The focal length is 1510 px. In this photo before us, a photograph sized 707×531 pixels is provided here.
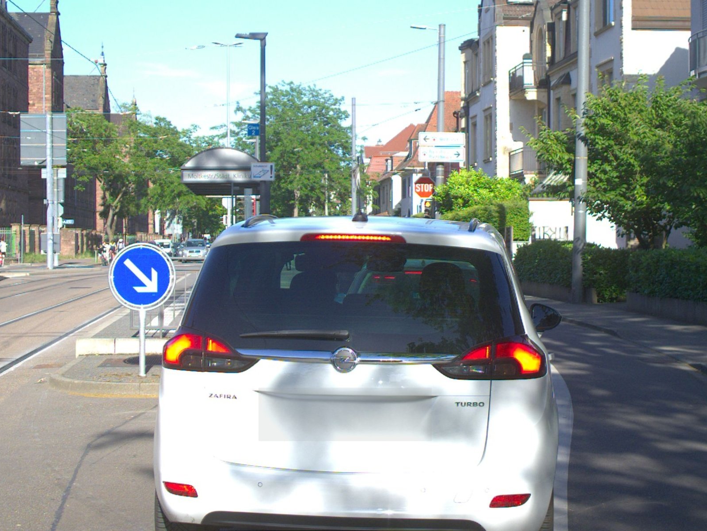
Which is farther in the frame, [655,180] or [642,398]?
[655,180]

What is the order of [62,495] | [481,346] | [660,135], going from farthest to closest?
1. [660,135]
2. [62,495]
3. [481,346]

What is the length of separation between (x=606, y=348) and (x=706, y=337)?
2778 millimetres

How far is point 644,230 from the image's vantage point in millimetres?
37487

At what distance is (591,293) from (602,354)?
13.6m

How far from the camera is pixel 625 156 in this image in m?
34.8

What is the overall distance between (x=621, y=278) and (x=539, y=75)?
30.6m

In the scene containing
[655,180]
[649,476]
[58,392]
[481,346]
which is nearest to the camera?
[481,346]

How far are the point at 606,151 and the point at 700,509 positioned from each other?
26404 mm

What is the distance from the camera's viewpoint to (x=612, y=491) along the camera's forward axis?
9.63 m

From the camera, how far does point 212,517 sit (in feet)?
20.6

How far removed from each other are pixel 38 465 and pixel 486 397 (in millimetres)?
4948

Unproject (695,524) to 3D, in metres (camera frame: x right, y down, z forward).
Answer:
(1.92, 1.44, 8.52)

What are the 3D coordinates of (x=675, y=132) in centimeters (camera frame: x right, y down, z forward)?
(751, -309, 3541)

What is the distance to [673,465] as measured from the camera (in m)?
10.9

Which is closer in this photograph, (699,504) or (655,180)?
(699,504)

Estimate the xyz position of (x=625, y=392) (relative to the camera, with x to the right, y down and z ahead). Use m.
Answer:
(2.81, 1.31, 15.72)

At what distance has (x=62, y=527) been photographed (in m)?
8.04

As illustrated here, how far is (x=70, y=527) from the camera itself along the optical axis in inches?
311

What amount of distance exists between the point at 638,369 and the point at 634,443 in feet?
22.3

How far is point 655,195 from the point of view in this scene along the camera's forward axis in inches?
1343

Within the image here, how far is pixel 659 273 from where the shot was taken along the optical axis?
29.5 m
